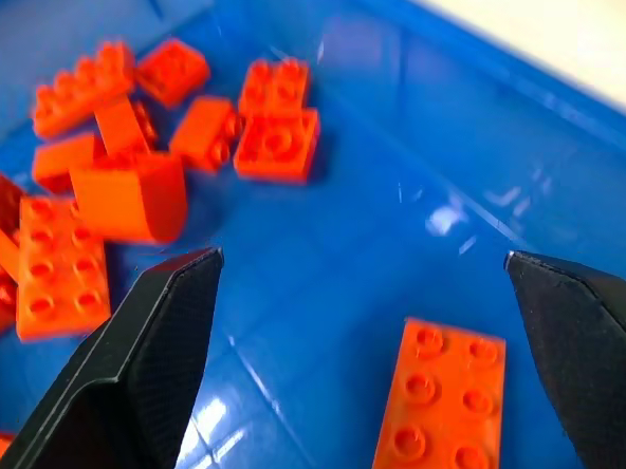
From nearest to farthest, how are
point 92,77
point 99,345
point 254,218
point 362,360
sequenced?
1. point 99,345
2. point 362,360
3. point 254,218
4. point 92,77

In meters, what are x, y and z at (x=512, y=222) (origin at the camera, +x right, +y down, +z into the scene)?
(0.072, -0.004, 0.153)

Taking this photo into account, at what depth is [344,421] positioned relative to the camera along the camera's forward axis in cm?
13.3

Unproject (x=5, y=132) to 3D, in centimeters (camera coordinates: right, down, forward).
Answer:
(-16.9, -5.6, 22.3)

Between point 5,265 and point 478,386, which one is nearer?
point 478,386

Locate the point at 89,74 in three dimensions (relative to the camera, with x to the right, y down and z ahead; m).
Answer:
(-0.119, -0.085, 0.217)

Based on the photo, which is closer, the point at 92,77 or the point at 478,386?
the point at 478,386

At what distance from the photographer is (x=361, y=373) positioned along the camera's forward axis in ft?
0.46

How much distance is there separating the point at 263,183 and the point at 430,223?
72 mm

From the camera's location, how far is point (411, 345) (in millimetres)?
132

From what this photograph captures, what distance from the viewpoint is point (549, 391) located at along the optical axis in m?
0.08

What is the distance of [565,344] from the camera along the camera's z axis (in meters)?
0.08

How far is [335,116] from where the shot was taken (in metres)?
0.19

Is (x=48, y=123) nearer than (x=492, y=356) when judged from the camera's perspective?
No

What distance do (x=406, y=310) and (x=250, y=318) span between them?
0.06m

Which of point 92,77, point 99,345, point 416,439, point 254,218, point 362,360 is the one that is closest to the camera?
point 99,345

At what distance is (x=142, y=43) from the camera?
24.6cm

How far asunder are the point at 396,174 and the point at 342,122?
0.04m

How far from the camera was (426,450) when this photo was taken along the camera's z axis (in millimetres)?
113

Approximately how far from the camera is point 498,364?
0.13 meters

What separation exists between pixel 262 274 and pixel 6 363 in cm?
10.7

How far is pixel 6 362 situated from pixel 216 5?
0.22 m

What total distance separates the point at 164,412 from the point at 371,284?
0.10 m
